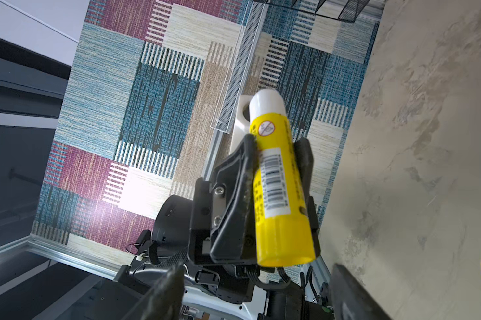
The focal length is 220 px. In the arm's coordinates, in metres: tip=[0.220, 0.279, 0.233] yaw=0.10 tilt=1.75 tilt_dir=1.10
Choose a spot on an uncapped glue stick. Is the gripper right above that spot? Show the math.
Uncapped glue stick: pixel (278, 180)
Going straight down, the gripper lands at: (258, 276)
Gap right in the picture ≈ 0.040 m
Gap up in the picture ≈ 0.004 m
Picture right, in the arm's axes = (cos(yaw), sin(yaw)) = (cos(0.10), sin(0.10)) = (0.995, 0.100)
Picture up, in the arm's axes = (-sin(yaw), cos(yaw)) = (-0.100, 0.995)
Move = gap right × picture right + gap up × picture up = 0.040 × (0.995, 0.100) + 0.004 × (-0.100, 0.995) = (0.039, 0.008) m
New position = tip + move = (0.220, 0.279) + (0.039, 0.008) = (0.259, 0.287) m
Length of the move = √(0.039² + 0.008²) = 0.040 m
Lined up (within 0.02 m)? 0.040 ≥ 0.02, so no
